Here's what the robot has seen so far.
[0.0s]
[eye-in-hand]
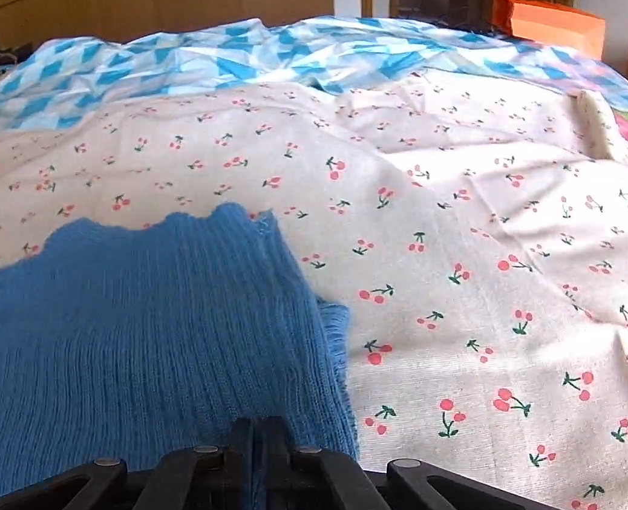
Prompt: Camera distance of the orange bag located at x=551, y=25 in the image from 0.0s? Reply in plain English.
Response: 84.4 centimetres from the camera.

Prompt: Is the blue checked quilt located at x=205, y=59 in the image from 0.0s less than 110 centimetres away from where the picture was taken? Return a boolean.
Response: true

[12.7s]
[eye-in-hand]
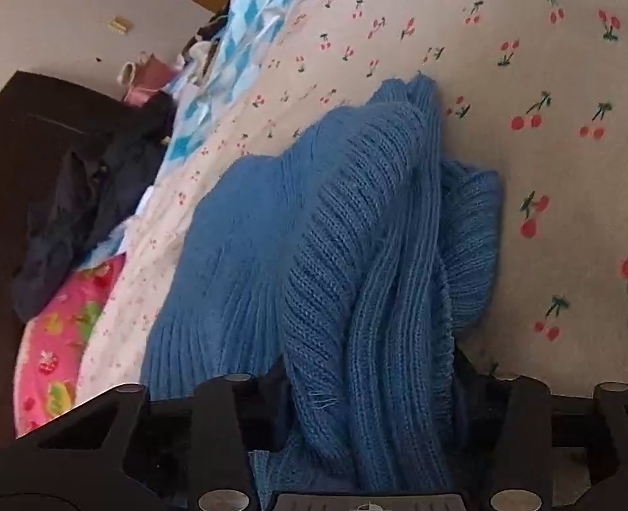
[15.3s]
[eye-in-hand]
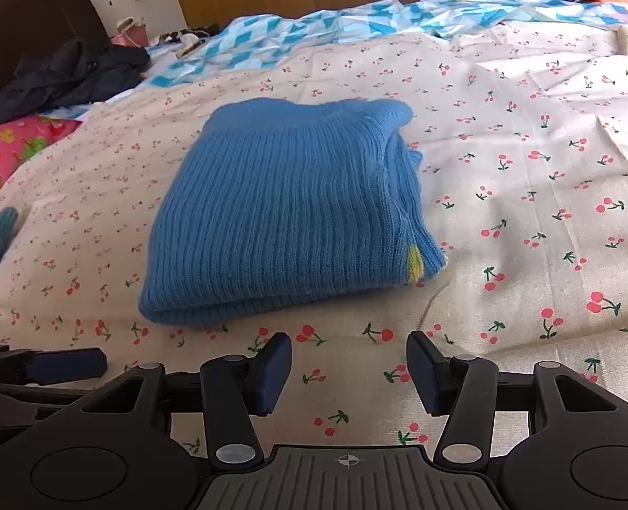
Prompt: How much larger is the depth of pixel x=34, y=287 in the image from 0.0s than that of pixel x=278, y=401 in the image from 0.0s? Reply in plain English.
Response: 7.9 centimetres.

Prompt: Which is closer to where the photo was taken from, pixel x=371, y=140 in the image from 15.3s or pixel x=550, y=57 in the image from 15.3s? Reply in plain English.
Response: Pixel x=371, y=140 in the image from 15.3s sits closer.

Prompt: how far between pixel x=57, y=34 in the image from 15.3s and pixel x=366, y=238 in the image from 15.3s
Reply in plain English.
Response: approx 149.6 centimetres

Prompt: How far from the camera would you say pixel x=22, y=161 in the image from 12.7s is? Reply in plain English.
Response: I'd say 124.4 centimetres.

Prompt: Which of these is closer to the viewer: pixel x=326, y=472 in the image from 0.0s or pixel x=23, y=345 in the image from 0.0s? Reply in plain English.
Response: It's pixel x=326, y=472 in the image from 0.0s.

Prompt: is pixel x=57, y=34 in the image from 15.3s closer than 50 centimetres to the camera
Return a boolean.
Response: false

